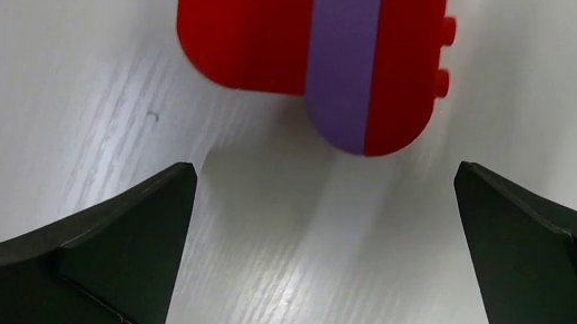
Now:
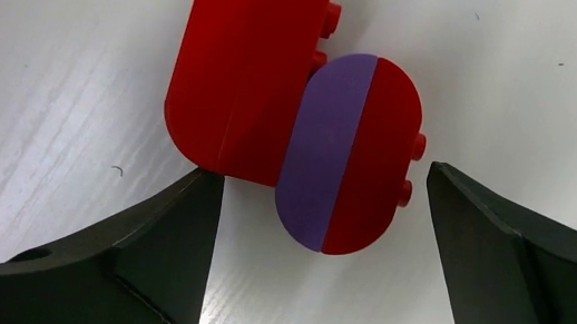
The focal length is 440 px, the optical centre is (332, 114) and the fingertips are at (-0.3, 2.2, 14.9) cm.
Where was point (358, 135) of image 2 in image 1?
[379, 26]
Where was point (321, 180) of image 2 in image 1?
[350, 81]
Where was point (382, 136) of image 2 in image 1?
[406, 23]
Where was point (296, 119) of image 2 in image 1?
[312, 21]
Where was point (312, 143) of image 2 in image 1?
[332, 42]
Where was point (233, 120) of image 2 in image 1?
[247, 33]
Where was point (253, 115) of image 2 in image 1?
[266, 24]
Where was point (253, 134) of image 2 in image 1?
[270, 43]
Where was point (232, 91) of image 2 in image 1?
[240, 2]
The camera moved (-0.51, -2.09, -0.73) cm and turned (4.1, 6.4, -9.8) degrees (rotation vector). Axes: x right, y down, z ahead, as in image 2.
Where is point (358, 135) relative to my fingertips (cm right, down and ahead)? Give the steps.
Same point in image 1: (379, 26)
Lens distortion: small
Corrected for the turn = (379, 26) rotated by (-4.1, -6.4, 9.8) degrees = (341, 64)
Parallax in y = 64 - 135 = -71 px
Pixels from centre = 64 - 114 = -50 px
Depth = (focal length * move down - pixels from centre * move ahead) / parallax = (440 * (-2.09) - (-50) * (-0.73)) / (-71) = (-919.6 - 36.5) / (-71) = -956.1 / (-71) = 13.5 cm
Right of the camera = (x - centre x) * depth / focal length = (358 - 332) * 13.5 / 440 = 0.8 cm
Down from the camera = (y - centre y) * depth / focal length = (135 - 114) * 13.5 / 440 = 0.6 cm
From the fingertips = (right, down, depth) - fingertips = (0.8, 0.6, 13.5) - (-0.3, 2.2, 14.9) = (1.1, -1.6, -1.4) cm
Would closing now pinch that exact spot? no
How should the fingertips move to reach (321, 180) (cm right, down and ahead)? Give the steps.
Same point in image 1: (350, 81)
Lens distortion: small
Corrected for the turn = (350, 81) rotated by (-4.1, -6.4, 9.8) degrees = (304, 112)
Parallax in y = 112 - 180 = -68 px
Pixels from centre = 112 - 114 = -2 px
Depth = (focal length * move down - pixels from centre * move ahead) / parallax = (440 * (-2.09) - (-2) * (-0.73)) / (-68) = (-919.6 - 1.46) / (-68) = -921.06 / (-68) = 13.5 cm
Right of the camera = (x - centre x) * depth / focal length = (321 - 332) * 13.5 / 440 = -0.3 cm
Down from the camera = (y - centre y) * depth / focal length = (180 - 114) * 13.5 / 440 = 2.0 cm
From the fingertips = (right, down, depth) - fingertips = (-0.3, 2.0, 13.5) - (-0.3, 2.2, 14.9) = (0.0, -0.2, -1.4) cm
Would closing now pinch that exact spot? maybe
